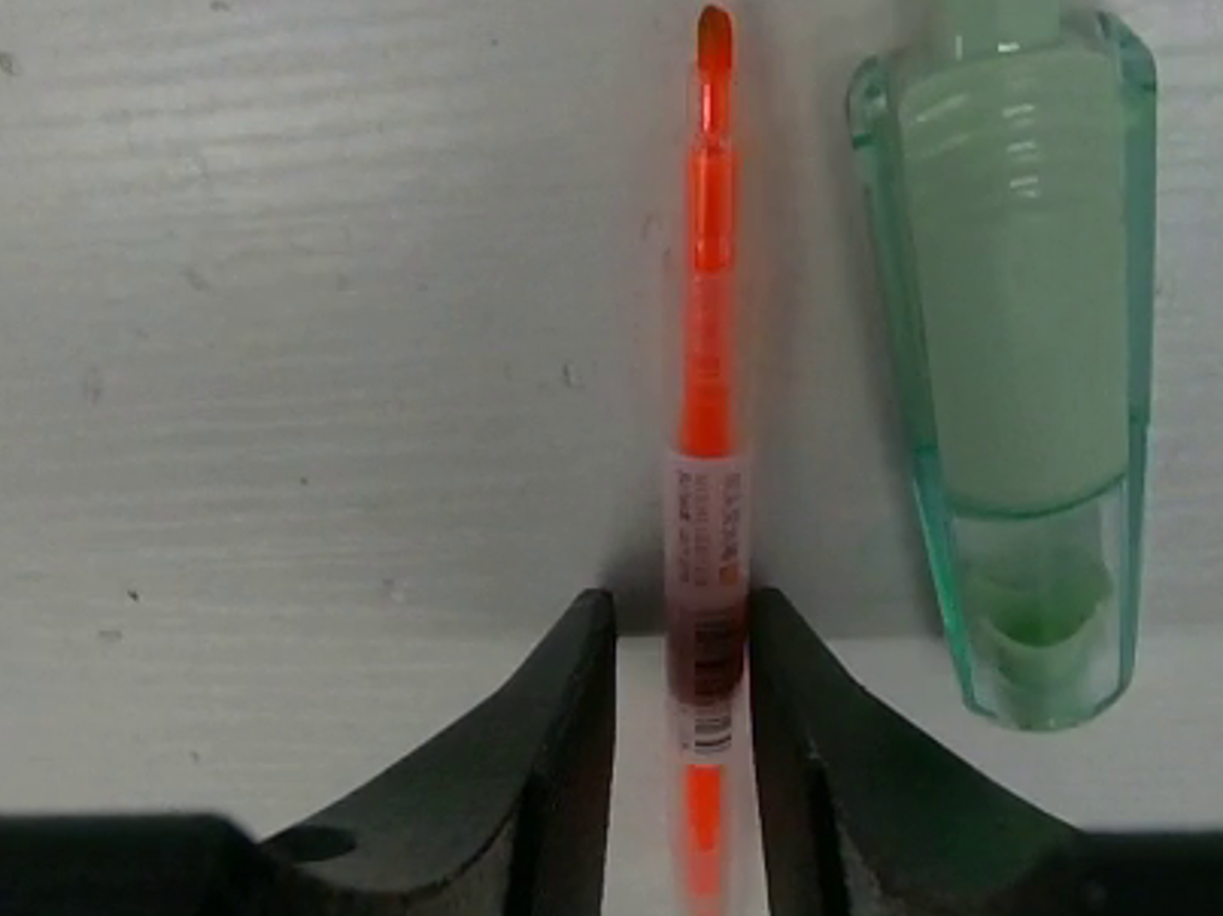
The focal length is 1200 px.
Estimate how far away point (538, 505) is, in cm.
14.3
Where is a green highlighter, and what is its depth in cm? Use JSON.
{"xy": [1006, 134], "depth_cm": 10.3}
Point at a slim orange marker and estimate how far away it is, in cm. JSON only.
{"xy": [708, 483], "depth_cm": 13.2}
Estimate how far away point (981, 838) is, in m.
0.073
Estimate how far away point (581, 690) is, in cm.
11.8
